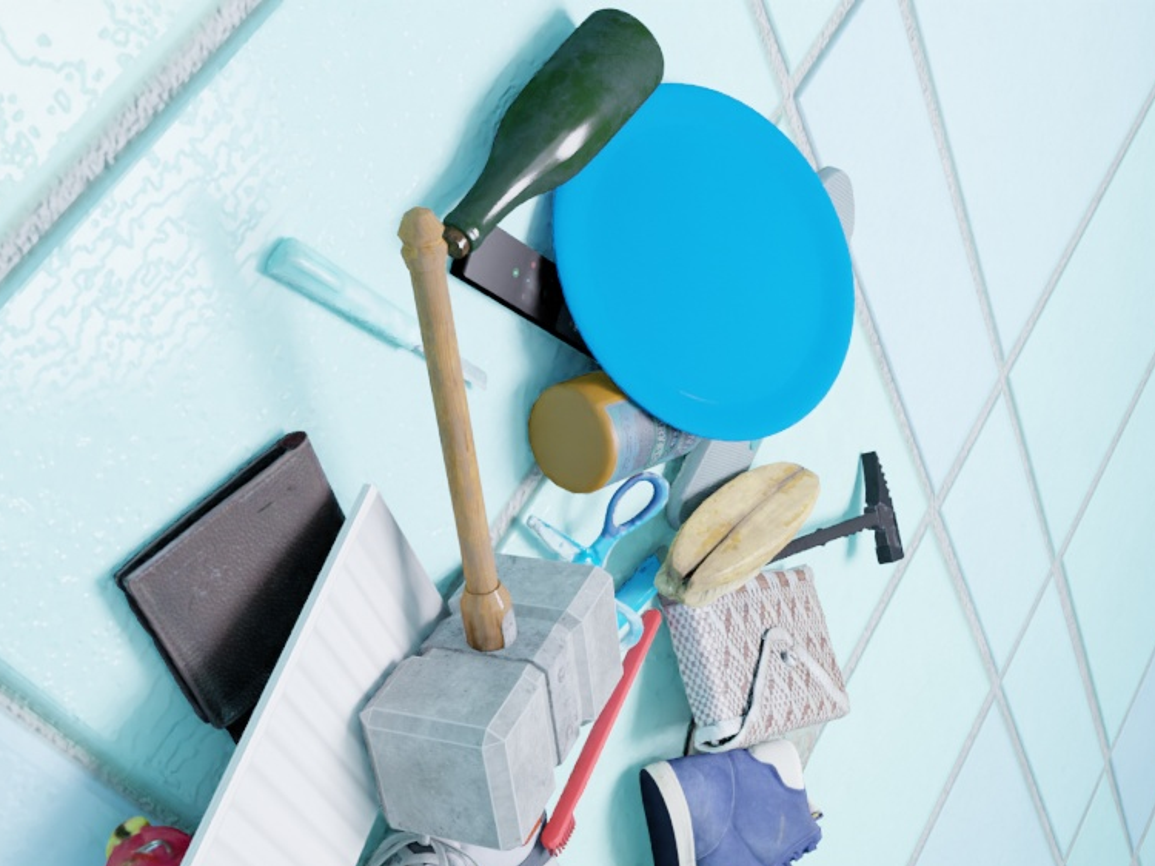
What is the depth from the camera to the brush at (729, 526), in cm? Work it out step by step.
Edge pixels: (668, 600), (802, 466)
Actual size across the view: about 13.0 cm
Size in the image = sqrt((802 - 668)^2 + (600 - 466)^2) = 190 px
Focal length: about 1410 px
Distance from the camera = focal length * actual size / size in the image = 1410 * 13.0 / 190 = 96.5 cm
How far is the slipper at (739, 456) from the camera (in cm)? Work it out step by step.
Edge pixels: (845, 171), (676, 526)
Actual size across the view: about 27.5 cm
Size in the image = sqrt((845 - 676)^2 + (526 - 171)^2) = 393 px
Distance from the camera = focal length * actual size / size in the image = 1410 * 27.5 / 393 = 98.7 cm
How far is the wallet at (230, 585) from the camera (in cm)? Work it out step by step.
Edge pixels: (164, 662), (345, 517)
Actual size across the view: about 11.4 cm
Size in the image = sqrt((345 - 164)^2 + (662 - 517)^2) = 232 px
Distance from the camera = focal length * actual size / size in the image = 1410 * 11.4 / 232 = 69.3 cm
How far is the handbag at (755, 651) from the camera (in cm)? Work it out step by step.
Edge pixels: (770, 569), (804, 762)
Actual size across the view: about 14.5 cm
Size in the image = sqrt((804 - 770)^2 + (762 - 569)^2) = 196 px
Distance from the camera = focal length * actual size / size in the image = 1410 * 14.5 / 196 = 104.3 cm
